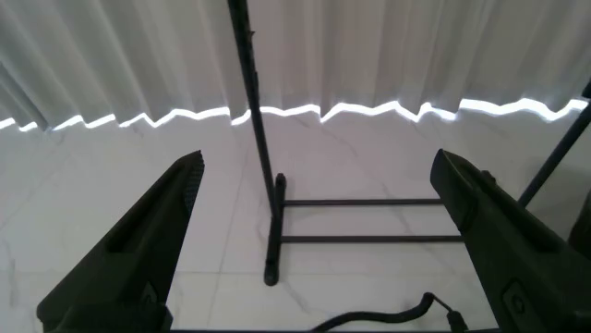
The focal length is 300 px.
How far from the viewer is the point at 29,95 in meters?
1.349

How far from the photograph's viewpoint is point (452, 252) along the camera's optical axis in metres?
0.852

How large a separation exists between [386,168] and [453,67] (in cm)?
52.8

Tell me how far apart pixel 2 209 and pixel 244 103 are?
39.31 inches

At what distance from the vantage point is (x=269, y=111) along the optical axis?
141.3cm

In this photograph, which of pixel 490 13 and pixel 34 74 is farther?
pixel 34 74

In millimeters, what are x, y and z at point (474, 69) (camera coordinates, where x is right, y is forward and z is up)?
(745, 1230, 399)

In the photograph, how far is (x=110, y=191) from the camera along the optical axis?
111.9 centimetres

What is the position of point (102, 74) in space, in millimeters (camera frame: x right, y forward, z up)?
(-849, 1303, 404)

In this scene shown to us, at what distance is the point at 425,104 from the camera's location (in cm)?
133.4

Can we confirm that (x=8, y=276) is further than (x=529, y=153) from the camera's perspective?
No

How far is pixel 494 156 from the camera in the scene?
1.132 m

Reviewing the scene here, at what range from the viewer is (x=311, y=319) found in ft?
2.429

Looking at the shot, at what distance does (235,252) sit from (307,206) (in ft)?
0.911

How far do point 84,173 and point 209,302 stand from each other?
2.670 feet

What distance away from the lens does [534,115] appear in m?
1.315

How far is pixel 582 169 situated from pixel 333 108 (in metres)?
0.944

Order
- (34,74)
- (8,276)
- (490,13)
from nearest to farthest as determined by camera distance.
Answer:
1. (8,276)
2. (490,13)
3. (34,74)

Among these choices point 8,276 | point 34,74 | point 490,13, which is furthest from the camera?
point 34,74

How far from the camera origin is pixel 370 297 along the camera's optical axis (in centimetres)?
77.2

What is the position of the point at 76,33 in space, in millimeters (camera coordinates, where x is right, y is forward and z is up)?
(-883, 1193, 534)

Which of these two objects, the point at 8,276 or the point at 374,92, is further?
the point at 374,92

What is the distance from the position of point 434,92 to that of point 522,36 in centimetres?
35.6
